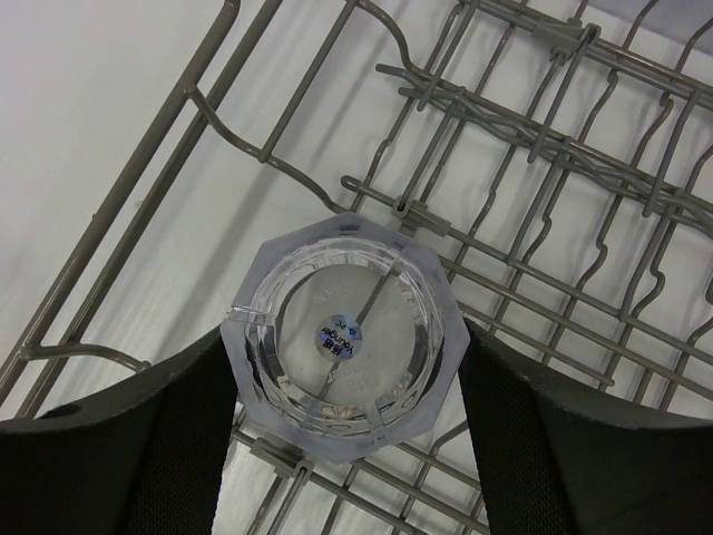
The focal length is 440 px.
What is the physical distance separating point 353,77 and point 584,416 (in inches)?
8.06

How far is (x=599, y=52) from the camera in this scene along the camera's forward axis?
222 mm

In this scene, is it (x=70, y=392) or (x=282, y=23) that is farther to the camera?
(x=282, y=23)

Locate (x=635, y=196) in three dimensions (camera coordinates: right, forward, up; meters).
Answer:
(0.140, 0.215, 0.036)

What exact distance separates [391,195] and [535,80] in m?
0.098

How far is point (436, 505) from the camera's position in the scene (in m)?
0.196

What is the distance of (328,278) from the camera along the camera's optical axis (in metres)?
0.120

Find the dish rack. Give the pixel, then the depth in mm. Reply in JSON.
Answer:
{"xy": [536, 145], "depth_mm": 210}

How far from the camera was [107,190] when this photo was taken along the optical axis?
0.223 meters

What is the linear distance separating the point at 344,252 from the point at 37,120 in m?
0.212

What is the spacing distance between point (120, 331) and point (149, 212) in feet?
0.273

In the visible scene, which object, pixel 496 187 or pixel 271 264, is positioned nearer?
pixel 271 264

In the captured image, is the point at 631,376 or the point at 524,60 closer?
the point at 631,376

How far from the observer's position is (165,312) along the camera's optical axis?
21.4 cm

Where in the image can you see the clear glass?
(343, 334)

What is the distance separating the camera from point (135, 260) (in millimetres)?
218

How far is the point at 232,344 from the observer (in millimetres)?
118

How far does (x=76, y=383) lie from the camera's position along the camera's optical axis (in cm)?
21.0

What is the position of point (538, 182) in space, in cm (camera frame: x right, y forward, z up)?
(9.3, 21.9, 4.4)
